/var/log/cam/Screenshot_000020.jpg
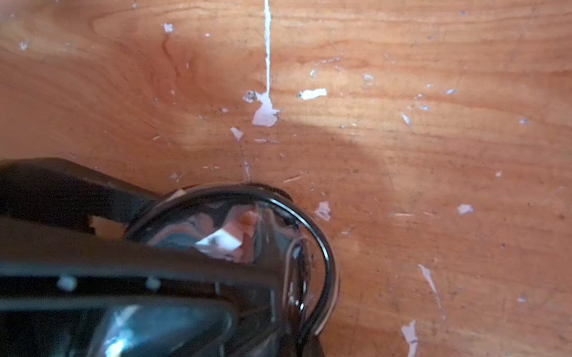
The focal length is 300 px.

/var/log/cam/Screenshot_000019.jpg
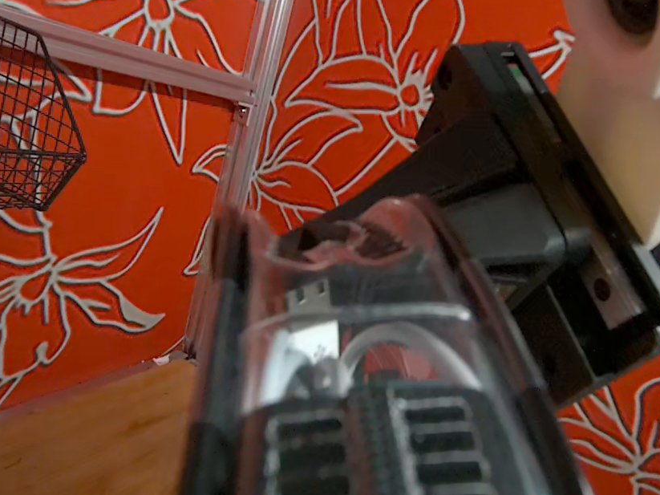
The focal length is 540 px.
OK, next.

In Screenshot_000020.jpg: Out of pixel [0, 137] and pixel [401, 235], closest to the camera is pixel [401, 235].
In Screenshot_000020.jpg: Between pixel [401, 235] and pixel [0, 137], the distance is 19.3 centimeters.
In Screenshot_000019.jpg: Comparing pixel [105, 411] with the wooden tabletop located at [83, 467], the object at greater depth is pixel [105, 411].
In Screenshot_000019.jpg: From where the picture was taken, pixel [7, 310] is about 65.0 centimeters away.
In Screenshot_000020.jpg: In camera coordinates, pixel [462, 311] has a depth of 10.3 centimeters.
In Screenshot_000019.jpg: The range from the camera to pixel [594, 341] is 13.8 centimeters.
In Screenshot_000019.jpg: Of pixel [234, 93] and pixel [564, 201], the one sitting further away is pixel [234, 93].
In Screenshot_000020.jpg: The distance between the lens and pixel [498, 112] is 10.2 centimeters.
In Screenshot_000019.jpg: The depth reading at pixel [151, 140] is 73.2 centimeters.
